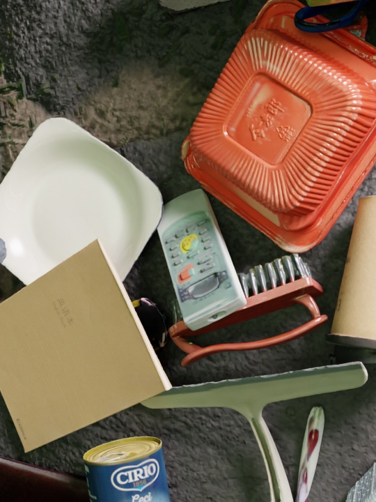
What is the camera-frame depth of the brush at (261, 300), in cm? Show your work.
Edge pixels: (171, 340), (321, 286)
True size across the view ~ 14.4 cm
Apparent size = sqrt((321 - 171)**2 + (340 - 286)**2) = 159 px
Focal length ~ 640 px
Distance from the camera = focal length * true size / apparent size = 640 * 14.4 / 159 = 58.0 cm
